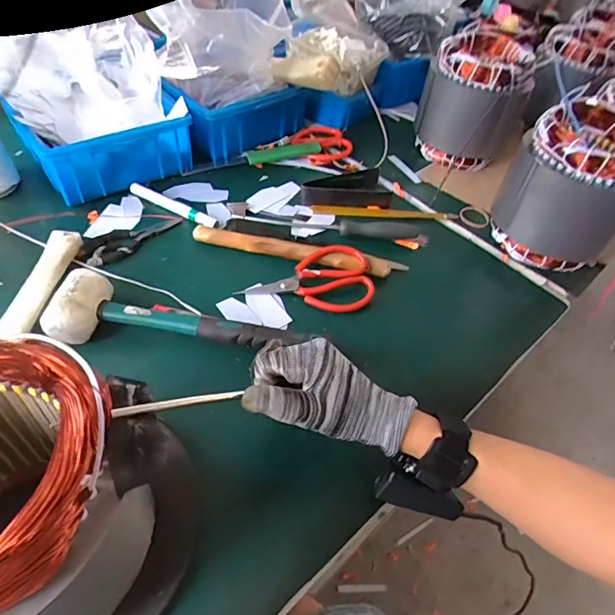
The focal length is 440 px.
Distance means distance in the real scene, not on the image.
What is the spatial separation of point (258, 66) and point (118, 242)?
0.319m

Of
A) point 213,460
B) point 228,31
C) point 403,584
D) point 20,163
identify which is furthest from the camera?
point 403,584

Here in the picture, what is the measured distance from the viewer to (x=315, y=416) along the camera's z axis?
1.102 ft

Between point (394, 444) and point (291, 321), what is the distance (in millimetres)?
198

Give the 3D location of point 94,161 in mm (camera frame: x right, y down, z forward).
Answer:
(-276, -189, 574)

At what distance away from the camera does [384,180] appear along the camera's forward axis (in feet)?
2.314

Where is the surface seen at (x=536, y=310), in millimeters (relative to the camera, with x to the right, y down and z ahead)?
(294, 4, 571)

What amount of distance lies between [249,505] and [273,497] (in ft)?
0.074

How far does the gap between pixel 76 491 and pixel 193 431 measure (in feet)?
0.610

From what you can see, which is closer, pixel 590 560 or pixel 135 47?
pixel 590 560

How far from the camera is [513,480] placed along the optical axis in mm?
324

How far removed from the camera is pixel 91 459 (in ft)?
0.749

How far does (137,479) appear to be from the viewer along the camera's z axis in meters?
0.240

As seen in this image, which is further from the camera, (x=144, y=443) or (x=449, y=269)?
(x=449, y=269)

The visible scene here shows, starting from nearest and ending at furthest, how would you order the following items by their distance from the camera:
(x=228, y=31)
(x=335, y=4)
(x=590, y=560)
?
(x=590, y=560)
(x=228, y=31)
(x=335, y=4)

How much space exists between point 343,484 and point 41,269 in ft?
1.304

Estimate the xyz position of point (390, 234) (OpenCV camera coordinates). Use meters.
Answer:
(0.112, -0.099, 0.603)

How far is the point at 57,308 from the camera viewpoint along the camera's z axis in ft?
1.418

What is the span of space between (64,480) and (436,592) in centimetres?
101.3

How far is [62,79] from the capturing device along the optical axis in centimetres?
65.3

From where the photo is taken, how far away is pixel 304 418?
1.096 feet

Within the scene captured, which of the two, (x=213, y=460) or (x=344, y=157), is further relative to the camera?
(x=344, y=157)

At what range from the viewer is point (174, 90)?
630 mm
